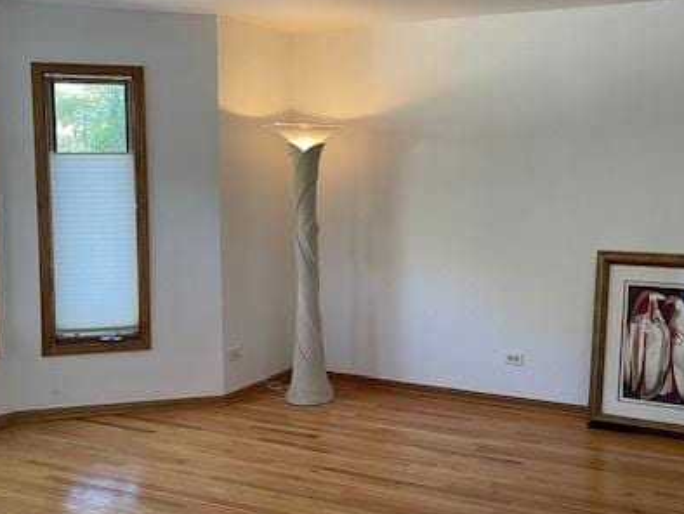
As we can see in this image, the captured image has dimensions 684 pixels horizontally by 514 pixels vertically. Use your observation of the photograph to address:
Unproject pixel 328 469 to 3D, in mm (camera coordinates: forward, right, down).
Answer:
(4138, -60, 1063)

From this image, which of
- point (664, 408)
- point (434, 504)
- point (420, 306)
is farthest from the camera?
point (420, 306)

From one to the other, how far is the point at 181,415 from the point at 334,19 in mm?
2625

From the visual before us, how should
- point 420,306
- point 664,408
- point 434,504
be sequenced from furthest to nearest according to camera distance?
point 420,306, point 664,408, point 434,504

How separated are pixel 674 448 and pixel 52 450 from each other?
3.34m

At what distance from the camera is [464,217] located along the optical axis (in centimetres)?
517

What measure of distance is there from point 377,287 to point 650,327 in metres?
1.85

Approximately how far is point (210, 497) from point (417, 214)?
2.31 metres

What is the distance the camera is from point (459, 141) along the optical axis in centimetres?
513

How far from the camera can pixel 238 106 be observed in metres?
5.26

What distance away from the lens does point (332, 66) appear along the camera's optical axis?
557 cm

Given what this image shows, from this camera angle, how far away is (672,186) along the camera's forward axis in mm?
4466

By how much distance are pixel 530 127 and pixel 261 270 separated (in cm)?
203

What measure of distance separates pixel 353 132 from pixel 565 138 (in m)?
1.48

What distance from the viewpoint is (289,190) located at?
581cm

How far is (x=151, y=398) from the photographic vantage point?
5.24 m

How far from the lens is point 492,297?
5.13 m

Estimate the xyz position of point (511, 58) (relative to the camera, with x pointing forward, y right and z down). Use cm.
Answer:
(488, 103, -122)

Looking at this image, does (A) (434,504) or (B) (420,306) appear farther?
(B) (420,306)

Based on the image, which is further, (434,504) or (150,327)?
(150,327)

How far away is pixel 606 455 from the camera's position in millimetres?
4199

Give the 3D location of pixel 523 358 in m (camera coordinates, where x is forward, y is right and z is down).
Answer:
(5.06, 1.14, 0.64)
